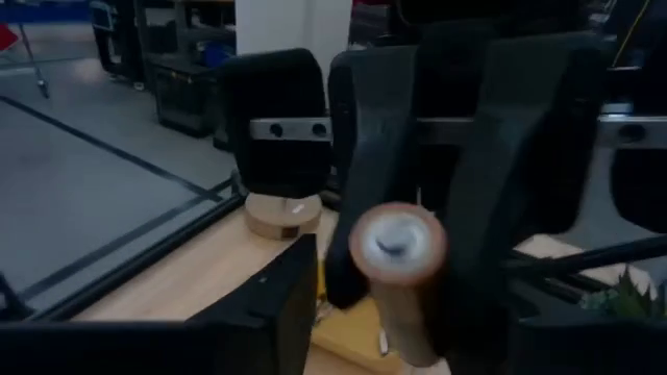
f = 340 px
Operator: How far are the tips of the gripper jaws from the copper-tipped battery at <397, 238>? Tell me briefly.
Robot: Right now, the copper-tipped battery at <397, 238> is 0.047 metres from the gripper tips.
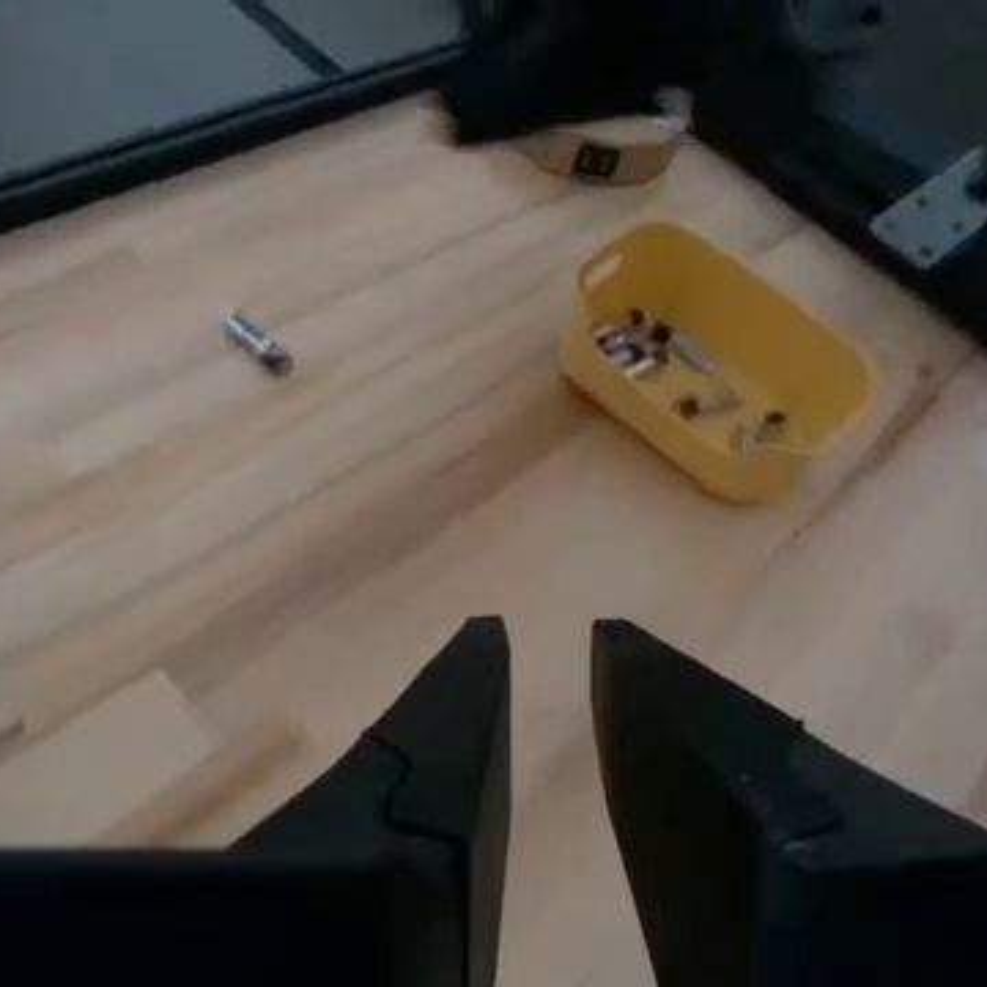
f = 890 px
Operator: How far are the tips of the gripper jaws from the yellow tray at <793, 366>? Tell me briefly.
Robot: Right now, the yellow tray at <793, 366> is 0.433 metres from the gripper tips.
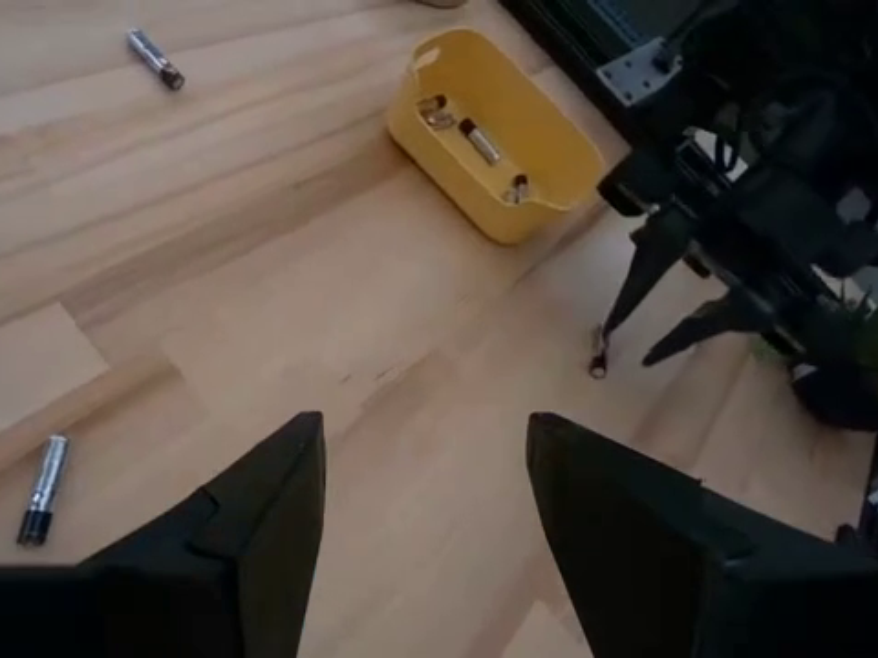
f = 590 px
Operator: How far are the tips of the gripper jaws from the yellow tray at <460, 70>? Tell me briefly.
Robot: Right now, the yellow tray at <460, 70> is 0.420 metres from the gripper tips.
